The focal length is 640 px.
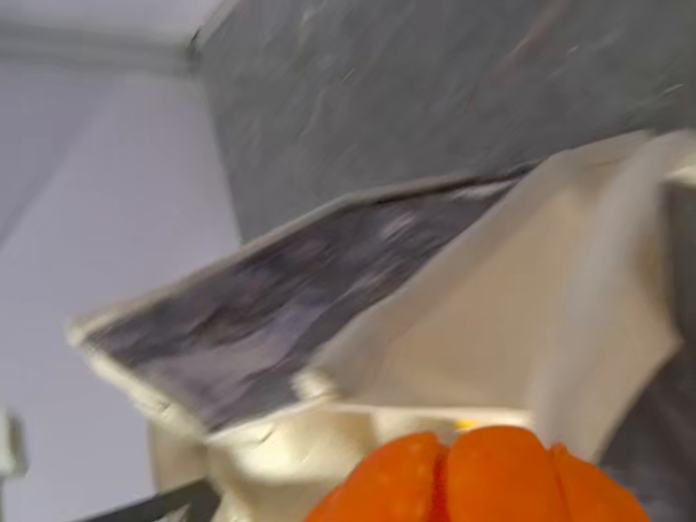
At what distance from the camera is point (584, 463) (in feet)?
0.32

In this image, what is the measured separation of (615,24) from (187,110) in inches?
22.71

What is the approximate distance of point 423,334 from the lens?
0.638 feet

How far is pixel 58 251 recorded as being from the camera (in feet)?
2.34

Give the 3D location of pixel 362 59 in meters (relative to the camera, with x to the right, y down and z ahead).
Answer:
(0.018, -0.154, 0.548)

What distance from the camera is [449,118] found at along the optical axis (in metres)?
0.47

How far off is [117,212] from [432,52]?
16.61 inches

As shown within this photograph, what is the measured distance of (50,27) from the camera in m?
0.74

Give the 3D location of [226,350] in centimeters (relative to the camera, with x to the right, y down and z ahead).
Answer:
(-4.6, 3.4, 26.4)

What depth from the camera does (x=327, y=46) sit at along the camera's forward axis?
585 millimetres

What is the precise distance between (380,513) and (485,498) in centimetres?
1.5

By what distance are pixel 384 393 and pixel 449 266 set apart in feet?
0.18

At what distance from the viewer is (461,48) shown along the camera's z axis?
459 millimetres

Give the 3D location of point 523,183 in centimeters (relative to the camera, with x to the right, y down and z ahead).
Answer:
(7.2, -2.9, 25.2)

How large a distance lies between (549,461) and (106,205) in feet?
2.35

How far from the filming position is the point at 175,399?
0.24 metres

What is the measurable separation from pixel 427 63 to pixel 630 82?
0.558 ft

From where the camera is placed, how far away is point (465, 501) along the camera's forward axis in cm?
8.8
